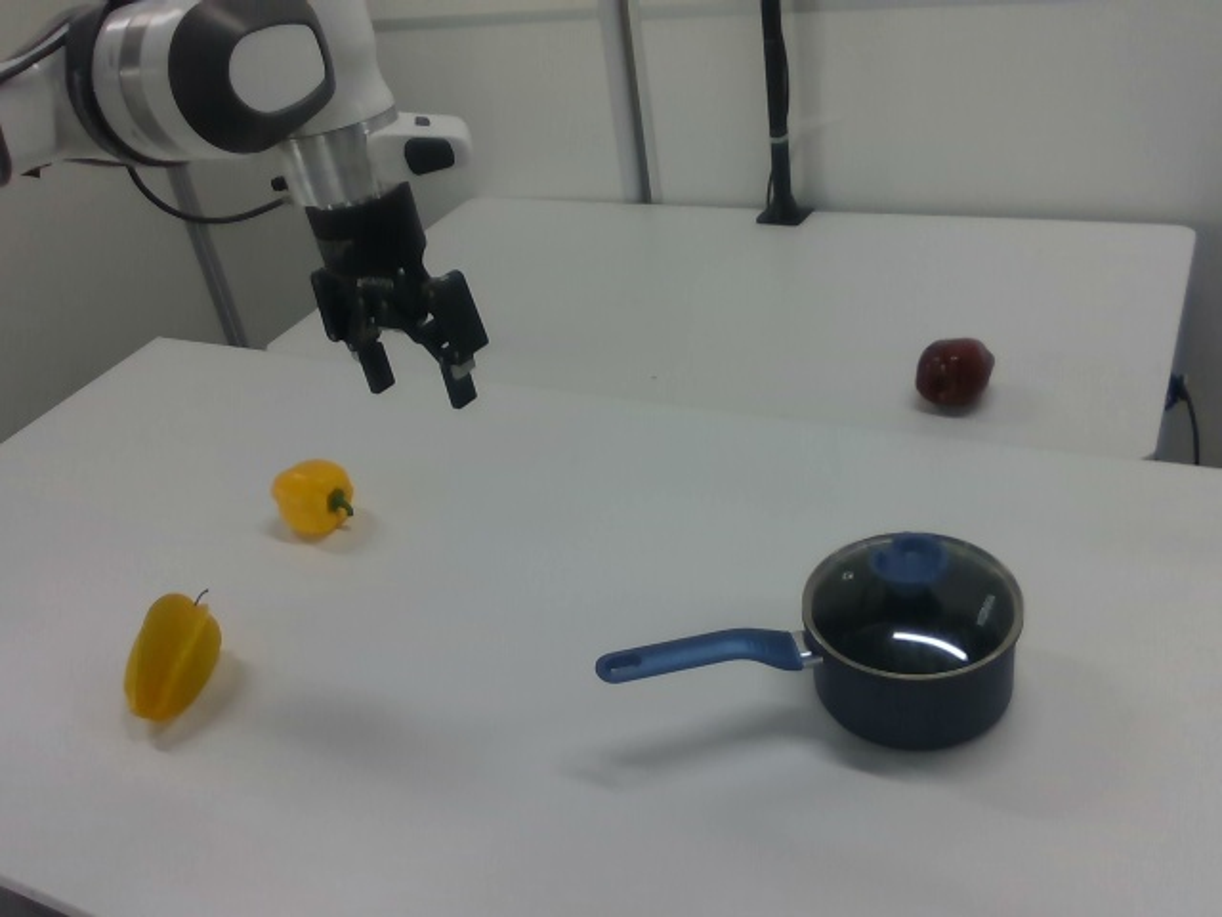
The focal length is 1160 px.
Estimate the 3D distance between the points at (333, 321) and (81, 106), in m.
0.246
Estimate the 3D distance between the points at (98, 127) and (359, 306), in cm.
21.4
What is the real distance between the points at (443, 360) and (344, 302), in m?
0.116
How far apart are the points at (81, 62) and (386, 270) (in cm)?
22.5
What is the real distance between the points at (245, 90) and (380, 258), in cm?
16.3
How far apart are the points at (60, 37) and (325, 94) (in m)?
0.164
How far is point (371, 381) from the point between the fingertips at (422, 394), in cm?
4.6
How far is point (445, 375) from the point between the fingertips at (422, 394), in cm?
5.6
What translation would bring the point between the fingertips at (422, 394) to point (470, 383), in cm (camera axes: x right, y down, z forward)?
4.2, -0.6, -4.1
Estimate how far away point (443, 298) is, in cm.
80.9
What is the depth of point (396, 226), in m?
0.807
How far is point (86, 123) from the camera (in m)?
0.714
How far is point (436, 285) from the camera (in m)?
0.806
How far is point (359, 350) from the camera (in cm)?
90.4
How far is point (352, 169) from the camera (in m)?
0.771
